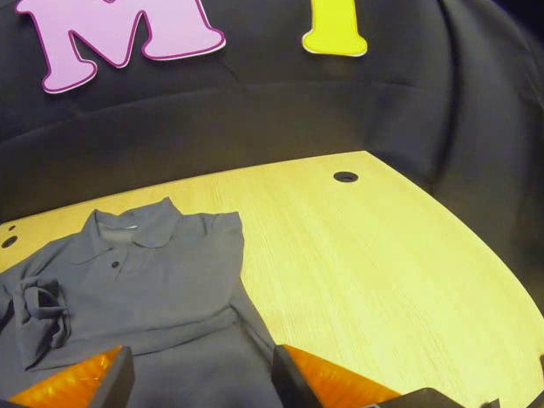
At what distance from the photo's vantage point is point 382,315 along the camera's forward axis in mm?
288

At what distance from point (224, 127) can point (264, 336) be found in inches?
19.16

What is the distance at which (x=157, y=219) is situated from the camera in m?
0.490

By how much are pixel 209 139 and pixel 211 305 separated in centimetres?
43.6

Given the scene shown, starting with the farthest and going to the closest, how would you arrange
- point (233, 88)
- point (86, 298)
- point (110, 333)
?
point (233, 88) > point (86, 298) > point (110, 333)

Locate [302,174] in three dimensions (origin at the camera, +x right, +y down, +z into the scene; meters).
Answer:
(0.071, -0.076, 0.640)

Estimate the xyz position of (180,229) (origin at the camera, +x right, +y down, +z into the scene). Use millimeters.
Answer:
(-158, 50, 463)

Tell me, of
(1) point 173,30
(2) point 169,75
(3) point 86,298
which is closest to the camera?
(3) point 86,298

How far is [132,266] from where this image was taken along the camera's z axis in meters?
0.388

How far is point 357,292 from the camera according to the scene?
324mm

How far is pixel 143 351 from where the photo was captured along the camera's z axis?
0.793 feet

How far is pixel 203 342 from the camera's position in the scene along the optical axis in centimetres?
26.2

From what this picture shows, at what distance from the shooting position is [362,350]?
9.74 inches

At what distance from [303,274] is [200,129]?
410 mm

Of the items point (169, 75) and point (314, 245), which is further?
point (169, 75)

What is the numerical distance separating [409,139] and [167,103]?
64.4 cm

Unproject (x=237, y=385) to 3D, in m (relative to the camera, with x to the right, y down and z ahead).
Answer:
(-0.021, 0.194, 0.214)

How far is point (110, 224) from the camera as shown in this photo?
493mm

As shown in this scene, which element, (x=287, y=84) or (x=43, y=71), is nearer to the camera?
(x=43, y=71)

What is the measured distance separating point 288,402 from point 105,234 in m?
0.493

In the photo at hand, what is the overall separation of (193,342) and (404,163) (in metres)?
0.766

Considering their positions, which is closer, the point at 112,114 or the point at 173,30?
the point at 173,30

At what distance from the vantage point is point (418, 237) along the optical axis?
41.1cm
